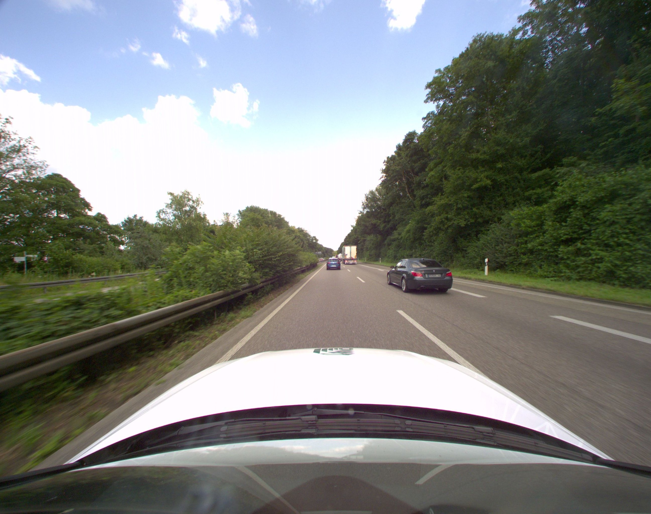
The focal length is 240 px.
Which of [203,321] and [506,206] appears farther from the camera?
[506,206]

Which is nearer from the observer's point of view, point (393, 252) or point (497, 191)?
point (497, 191)

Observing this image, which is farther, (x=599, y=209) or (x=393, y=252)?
(x=393, y=252)

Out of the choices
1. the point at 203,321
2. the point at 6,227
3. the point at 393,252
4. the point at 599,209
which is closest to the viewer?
the point at 203,321

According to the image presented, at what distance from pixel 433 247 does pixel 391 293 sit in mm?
20957

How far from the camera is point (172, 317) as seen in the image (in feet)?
13.8

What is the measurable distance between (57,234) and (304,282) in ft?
111

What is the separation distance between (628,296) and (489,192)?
1533 centimetres

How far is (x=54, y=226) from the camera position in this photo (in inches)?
1144

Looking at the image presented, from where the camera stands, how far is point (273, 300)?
29.7ft

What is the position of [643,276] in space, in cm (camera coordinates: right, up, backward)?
(1070, -71, -832)

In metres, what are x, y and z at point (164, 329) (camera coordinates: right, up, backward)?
(-2.94, -1.30, -4.32)

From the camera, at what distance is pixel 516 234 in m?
15.7

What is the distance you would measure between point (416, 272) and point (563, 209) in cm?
929

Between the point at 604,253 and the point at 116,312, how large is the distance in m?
14.9

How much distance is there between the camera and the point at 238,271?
6.59 m

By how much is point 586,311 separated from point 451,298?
3295 millimetres

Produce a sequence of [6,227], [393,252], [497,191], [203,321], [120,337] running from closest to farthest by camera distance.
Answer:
[120,337]
[203,321]
[497,191]
[6,227]
[393,252]

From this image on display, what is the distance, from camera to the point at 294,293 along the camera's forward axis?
10653mm

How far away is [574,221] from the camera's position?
11280 mm

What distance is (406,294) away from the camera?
9639 millimetres

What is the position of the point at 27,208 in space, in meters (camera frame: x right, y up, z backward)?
(-32.82, 5.03, -26.43)

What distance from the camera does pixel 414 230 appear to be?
30424mm
